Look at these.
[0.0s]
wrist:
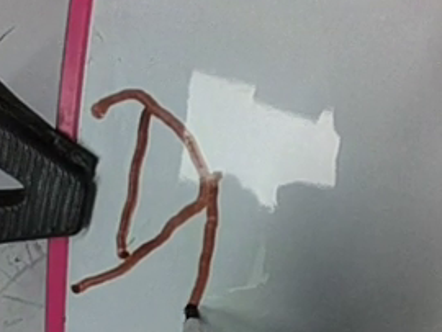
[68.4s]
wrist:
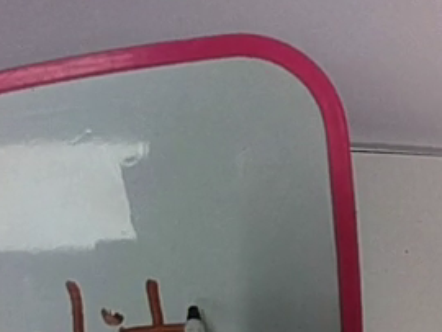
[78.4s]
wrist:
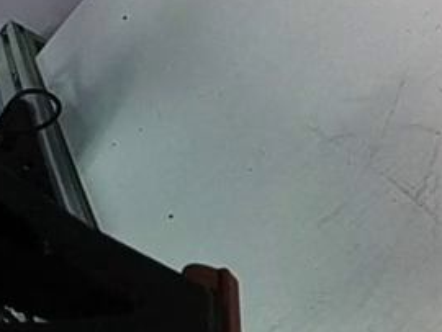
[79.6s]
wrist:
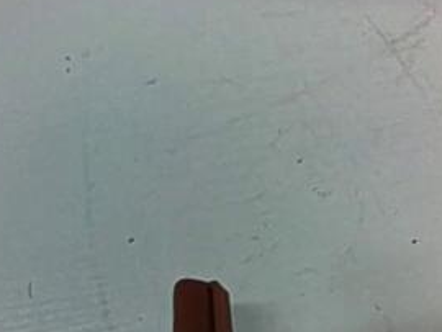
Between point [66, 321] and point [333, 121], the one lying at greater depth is point [333, 121].
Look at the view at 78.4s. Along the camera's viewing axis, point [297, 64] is 34 centimetres out.
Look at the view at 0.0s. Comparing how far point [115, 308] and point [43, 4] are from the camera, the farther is point [43, 4].
